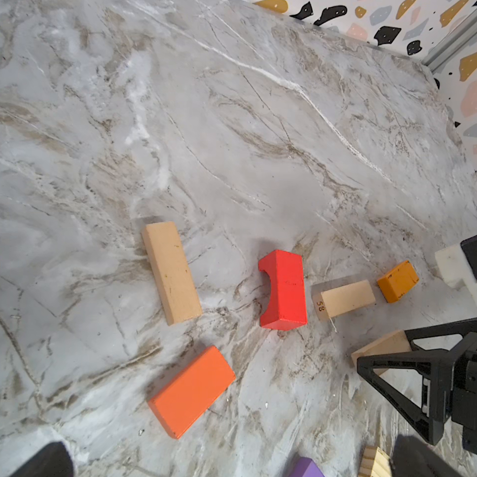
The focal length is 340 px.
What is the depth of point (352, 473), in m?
0.300
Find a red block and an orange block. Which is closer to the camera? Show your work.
Red block: at (284, 316), depth ≈ 27.9 cm
Orange block: at (182, 400), depth ≈ 23.3 cm
Depths: 23.3 < 27.9
Closer to the camera: orange block
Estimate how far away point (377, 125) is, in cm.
50.9
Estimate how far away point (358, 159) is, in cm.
45.7
